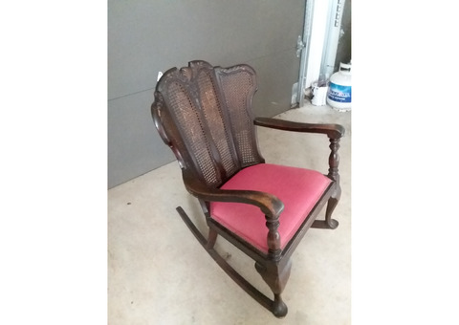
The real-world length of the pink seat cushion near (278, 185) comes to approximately 0.5m.
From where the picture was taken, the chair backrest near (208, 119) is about 1.7m away.
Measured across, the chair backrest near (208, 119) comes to 0.5m.
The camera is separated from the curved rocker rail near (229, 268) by 1.8m.
